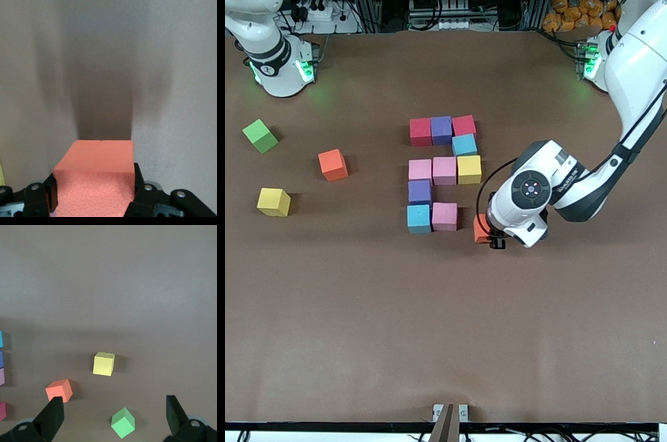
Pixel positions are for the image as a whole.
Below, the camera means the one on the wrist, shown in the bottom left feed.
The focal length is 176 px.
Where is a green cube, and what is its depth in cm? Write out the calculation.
Pixel: (122, 422)
Endpoints: (116, 413), (130, 432)
Apparent span = sqrt((130 - 116)**2 + (432 - 413)**2) = 24 px
Real span ~ 8.2 cm
Depth = focal length * real span / apparent span = 176 * 8.2 / 24 = 60.1 cm
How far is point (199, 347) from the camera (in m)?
0.600
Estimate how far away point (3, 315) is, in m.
0.615
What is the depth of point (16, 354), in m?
0.634
